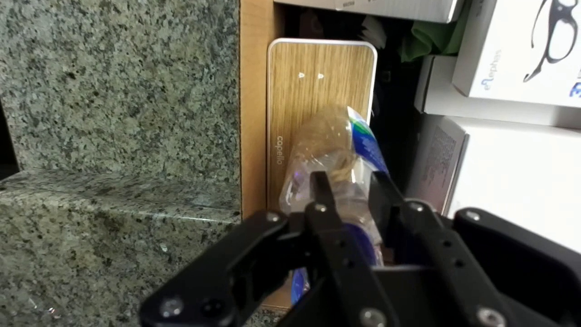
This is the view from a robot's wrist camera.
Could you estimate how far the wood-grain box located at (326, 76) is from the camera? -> 29.5 cm.
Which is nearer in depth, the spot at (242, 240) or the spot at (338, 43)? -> The spot at (242, 240).
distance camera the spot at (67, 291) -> 49.5 cm.
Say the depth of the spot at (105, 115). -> 51.3 cm.
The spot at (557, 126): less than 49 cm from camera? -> Yes.
